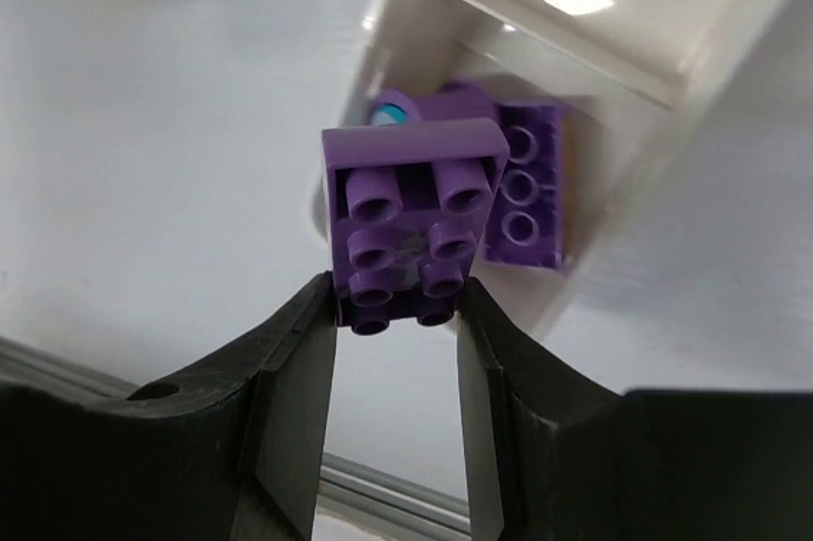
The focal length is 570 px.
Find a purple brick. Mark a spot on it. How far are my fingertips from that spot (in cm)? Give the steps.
Where the fingertips would meet: pixel (397, 289), depth ≈ 14.9 cm
Purple brick: pixel (411, 188), depth ≈ 10.3 cm
Forward = object depth - fingertip depth = 10.3 - 14.9 = -4.6 cm
Right of the fingertips ≈ 0.4 cm
Down from the fingertips ≈ -2.4 cm
Total distance = √(forward² + right² + down²) = √((-4.6)² + 0.4² + (-2.4)²) = 5.2 cm
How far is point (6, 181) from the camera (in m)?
0.424
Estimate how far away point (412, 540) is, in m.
0.330
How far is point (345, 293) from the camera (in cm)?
12.8
